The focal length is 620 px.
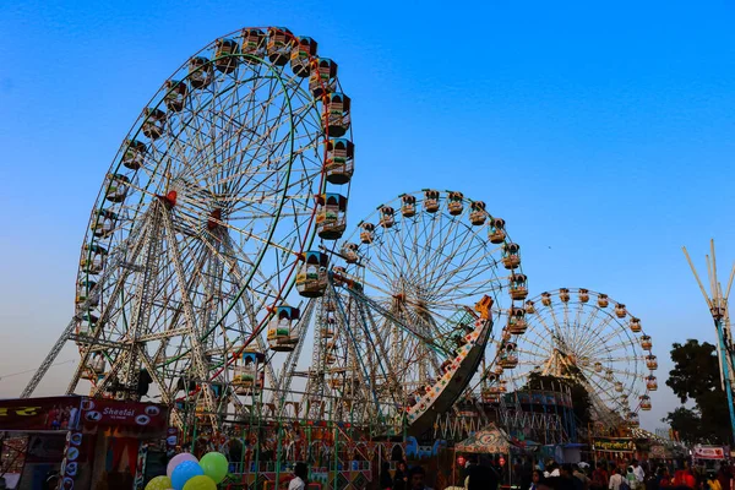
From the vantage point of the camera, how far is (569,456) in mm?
32000

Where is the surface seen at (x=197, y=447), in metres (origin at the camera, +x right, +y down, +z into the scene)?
(-4.31, 5.15, 15.83)

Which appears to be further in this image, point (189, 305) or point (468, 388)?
point (468, 388)

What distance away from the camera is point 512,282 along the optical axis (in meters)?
31.6

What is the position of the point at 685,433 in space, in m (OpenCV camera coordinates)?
(35.55, 21.03, 69.75)

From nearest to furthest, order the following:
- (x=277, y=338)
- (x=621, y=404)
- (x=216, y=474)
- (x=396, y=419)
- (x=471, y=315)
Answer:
(x=216, y=474)
(x=277, y=338)
(x=396, y=419)
(x=471, y=315)
(x=621, y=404)

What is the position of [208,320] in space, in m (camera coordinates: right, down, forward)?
(-5.67, 2.69, 22.28)

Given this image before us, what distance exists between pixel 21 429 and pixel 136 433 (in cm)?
203

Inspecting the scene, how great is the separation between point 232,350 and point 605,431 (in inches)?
1256

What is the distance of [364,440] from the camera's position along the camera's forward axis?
18.0 m

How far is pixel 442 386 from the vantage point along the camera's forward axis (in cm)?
2422

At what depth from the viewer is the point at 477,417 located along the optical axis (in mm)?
33000

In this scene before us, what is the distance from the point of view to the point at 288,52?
23469 millimetres

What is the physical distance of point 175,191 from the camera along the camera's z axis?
23.7 m

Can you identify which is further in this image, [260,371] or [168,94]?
[168,94]

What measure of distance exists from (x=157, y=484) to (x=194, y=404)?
609cm

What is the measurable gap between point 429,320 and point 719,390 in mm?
23689

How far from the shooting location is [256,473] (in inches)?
547

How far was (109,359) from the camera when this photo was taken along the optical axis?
81.1 ft

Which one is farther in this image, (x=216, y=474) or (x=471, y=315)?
(x=471, y=315)

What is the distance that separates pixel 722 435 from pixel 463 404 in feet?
68.1

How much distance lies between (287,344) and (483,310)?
9272mm

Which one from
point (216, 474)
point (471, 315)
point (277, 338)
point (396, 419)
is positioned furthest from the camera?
point (471, 315)
